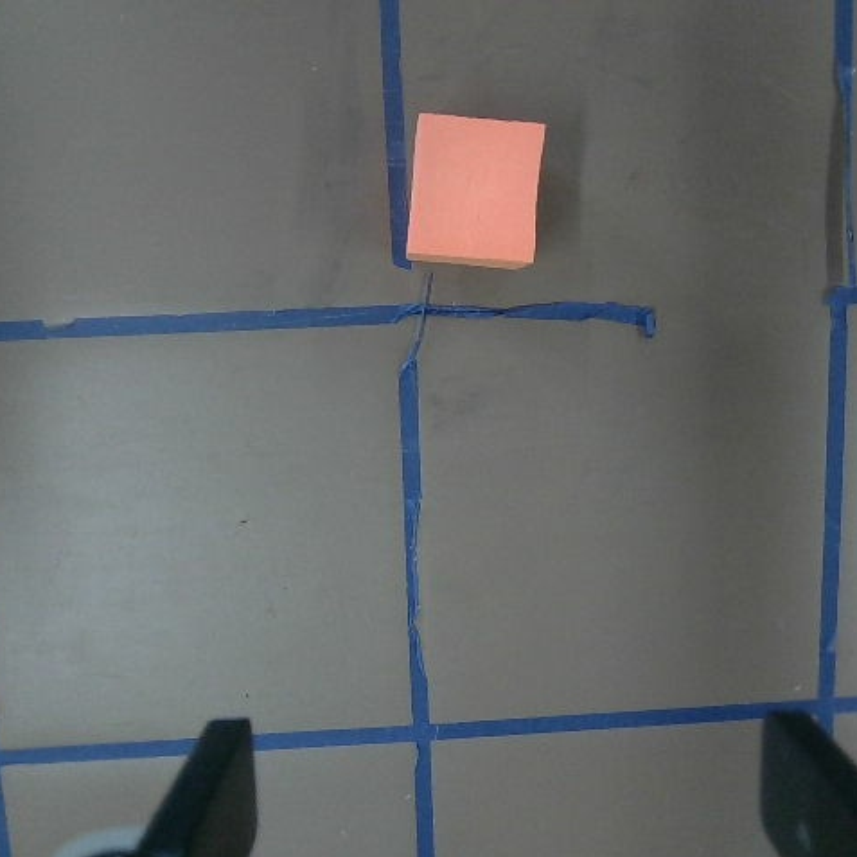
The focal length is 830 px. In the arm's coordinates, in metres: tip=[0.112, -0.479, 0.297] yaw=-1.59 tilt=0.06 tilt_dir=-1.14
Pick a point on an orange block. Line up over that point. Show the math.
Orange block: at (475, 166)
Where the gripper would land: (437, 496)
Error right in the image ≈ 0.018 m
Error up in the image ≈ 0.161 m
Image right, in the arm's axes = (cos(yaw), sin(yaw)) = (cos(-1.59), sin(-1.59)) = (-0.019, -1.000)
Image up, in the arm's axes = (-sin(yaw), cos(yaw)) = (1.000, -0.019)
Move = error right × image right + error up × image up = 0.018 × (-0.019, -1.000) + 0.161 × (1.000, -0.019) = (0.161, -0.021) m
Goal = tip + move = (0.112, -0.479) + (0.161, -0.021) = (0.273, -0.500) m
Distance to move = √(0.161² + (-0.021)²) = 0.162 m
Lined up before the move (within 0.02 m)? 0.162 ≥ 0.02, so no
